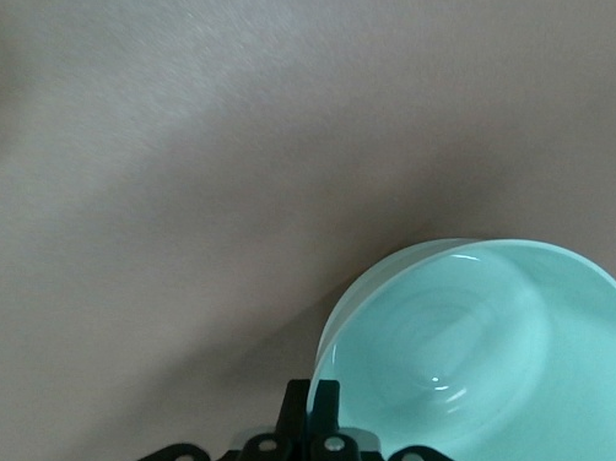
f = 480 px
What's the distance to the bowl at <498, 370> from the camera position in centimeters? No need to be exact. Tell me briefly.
Close to 19 centimeters.
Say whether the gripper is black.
Yes
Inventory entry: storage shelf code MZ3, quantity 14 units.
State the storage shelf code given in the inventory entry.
MZ3
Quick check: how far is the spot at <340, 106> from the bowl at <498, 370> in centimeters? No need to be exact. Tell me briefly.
Around 12 centimeters.
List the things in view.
A light teal bowl and a black gripper are in view against a plain greyish-beige surface.
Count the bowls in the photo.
One
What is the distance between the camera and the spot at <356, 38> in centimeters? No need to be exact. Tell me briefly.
Depth: 15 centimeters.
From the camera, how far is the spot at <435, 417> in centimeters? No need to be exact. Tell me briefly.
19 centimeters.
